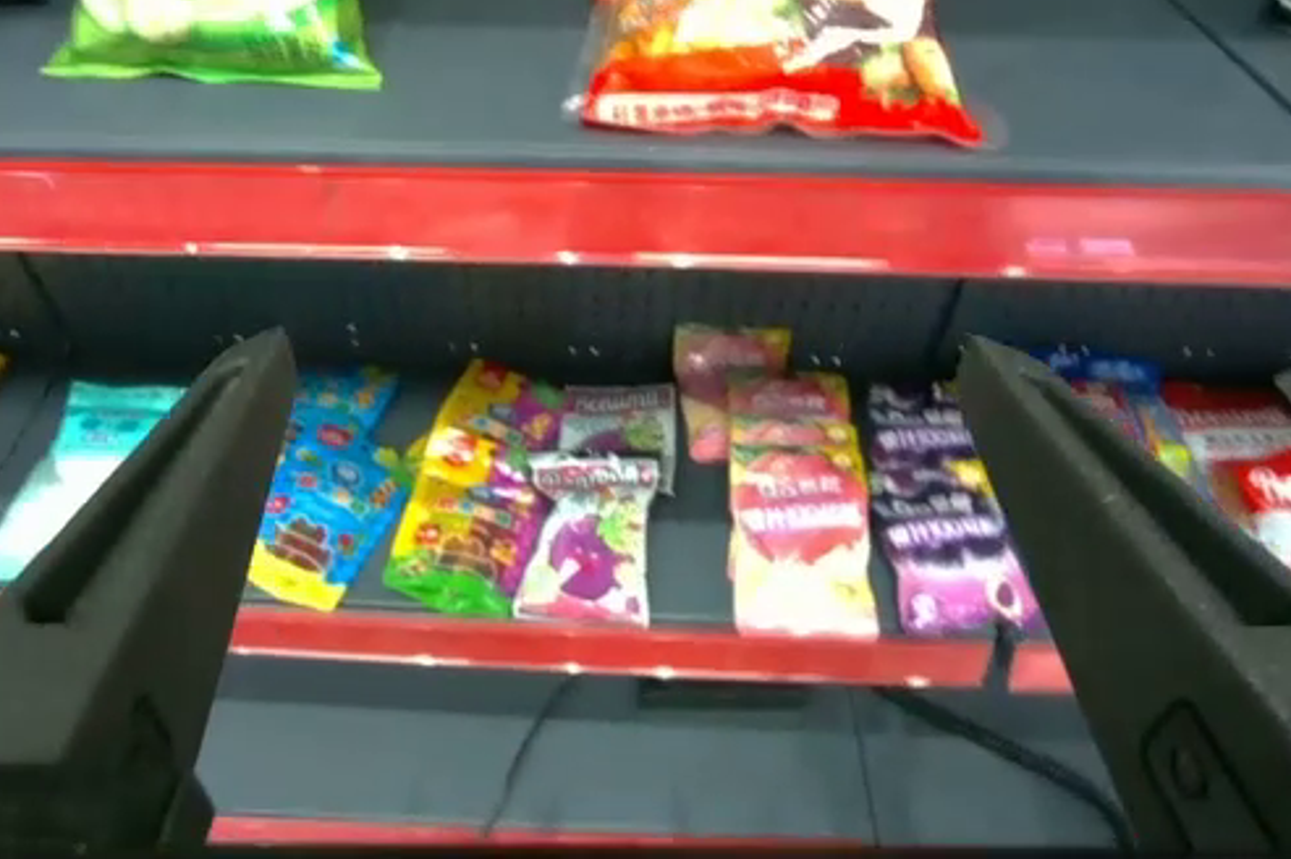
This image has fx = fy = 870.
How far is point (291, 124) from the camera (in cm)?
40.2
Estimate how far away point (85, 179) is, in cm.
38.9
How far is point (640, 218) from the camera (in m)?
0.382
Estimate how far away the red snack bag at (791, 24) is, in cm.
38.8
